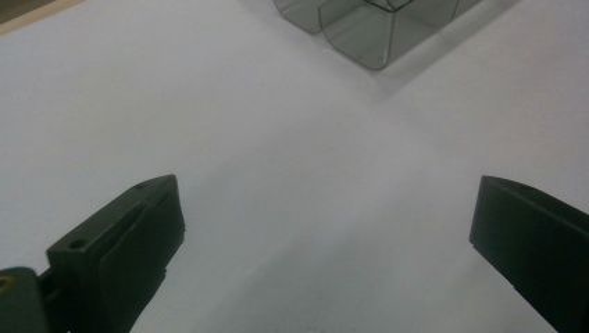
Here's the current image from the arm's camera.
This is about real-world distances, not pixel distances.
- the point at (525, 314) to the point at (238, 17) dist: 10.5 inches
- camera proximity the point at (195, 151) vs the point at (238, 17): the point at (195, 151)
- distance camera to the point at (496, 121): 6.4 inches
- sensor-to-point at (525, 314) distance: 4.5 inches
- range to the point at (228, 18): 9.9 inches
